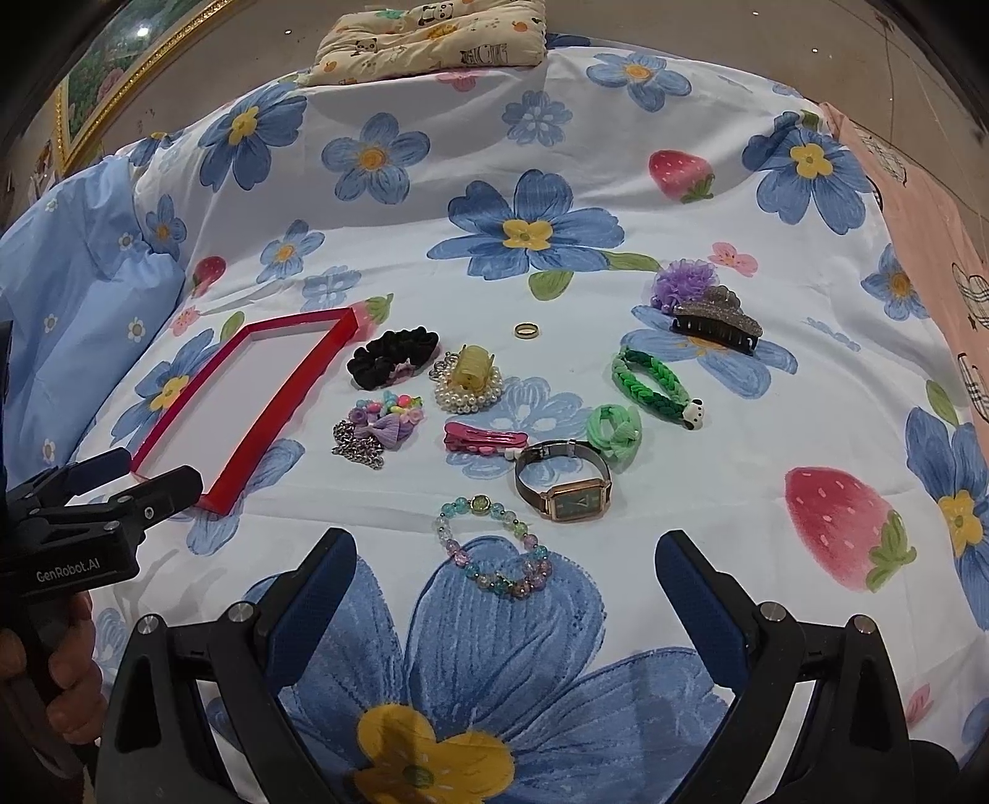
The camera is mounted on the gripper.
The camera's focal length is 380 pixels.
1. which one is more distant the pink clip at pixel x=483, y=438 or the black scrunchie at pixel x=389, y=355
the black scrunchie
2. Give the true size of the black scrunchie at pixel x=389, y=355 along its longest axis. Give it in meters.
0.089 m
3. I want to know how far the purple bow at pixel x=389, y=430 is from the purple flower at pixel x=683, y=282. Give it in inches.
13.0 in
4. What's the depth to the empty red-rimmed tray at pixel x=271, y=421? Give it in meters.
0.303 m
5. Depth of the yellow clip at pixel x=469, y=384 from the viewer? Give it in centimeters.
29.1 cm
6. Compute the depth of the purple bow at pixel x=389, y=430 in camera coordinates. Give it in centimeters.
27.5 cm
